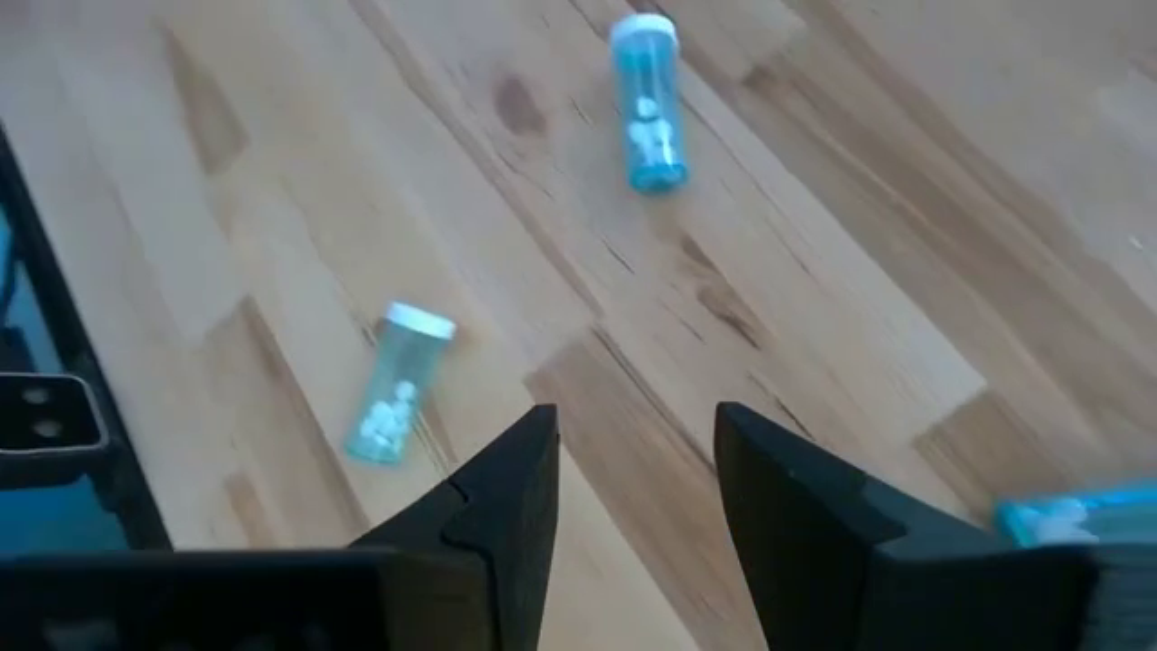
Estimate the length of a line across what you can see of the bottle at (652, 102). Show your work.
Real size ≈ 2.4 cm
Edge pixels: (620, 107), (679, 99)
Size in pixels = √((679 - 620)² + (107 - 99)²) = 60 px
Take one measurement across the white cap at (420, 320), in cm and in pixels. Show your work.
Real size ≈ 2.6 cm
Edge pixels: (387, 309), (452, 332)
Size in pixels = √((452 - 387)² + (332 - 309)²) = 69 px
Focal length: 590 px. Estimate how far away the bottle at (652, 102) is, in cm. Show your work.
Depth = focal length × real size / size in pixels = 590 × 2.4 / 60 = 23.6 cm
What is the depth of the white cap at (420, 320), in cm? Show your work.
Depth = focal length × real size / size in pixels = 590 × 2.6 / 69 = 22.2 cm
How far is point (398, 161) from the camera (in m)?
0.268
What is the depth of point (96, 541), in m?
0.269
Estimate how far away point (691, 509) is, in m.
0.208
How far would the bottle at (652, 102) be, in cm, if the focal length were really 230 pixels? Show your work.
Depth = focal length × real size / size in pixels = 230 × 2.4 / 60 = 9.2 cm
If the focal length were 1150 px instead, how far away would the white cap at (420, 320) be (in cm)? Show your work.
Depth = focal length × real size / size in pixels = 1150 × 2.6 / 69 = 43.3 cm
